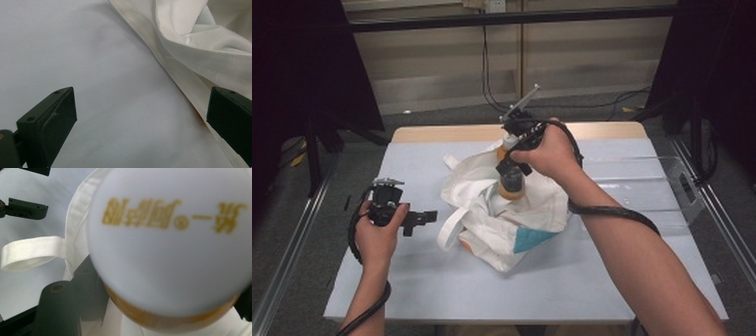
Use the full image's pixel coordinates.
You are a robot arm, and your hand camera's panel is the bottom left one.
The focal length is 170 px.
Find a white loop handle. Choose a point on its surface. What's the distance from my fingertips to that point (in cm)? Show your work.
Where the fingertips would meet: at (163, 252), depth ≈ 11.2 cm
White loop handle: at (30, 252), depth ≈ 17.0 cm
Forward = object depth - fingertip depth = 17.0 - 11.2 = 5.8 cm
Right of the fingertips ≈ -13.0 cm
Down from the fingertips ≈ 0.4 cm
Total distance = √(forward² + right² + down²) = √(5.8² + (-13.0)² + 0.4²) = 14.2 cm
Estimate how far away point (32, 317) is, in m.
0.06
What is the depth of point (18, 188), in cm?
33.9
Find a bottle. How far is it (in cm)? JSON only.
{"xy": [177, 233], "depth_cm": 6.0}
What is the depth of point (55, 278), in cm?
28.1
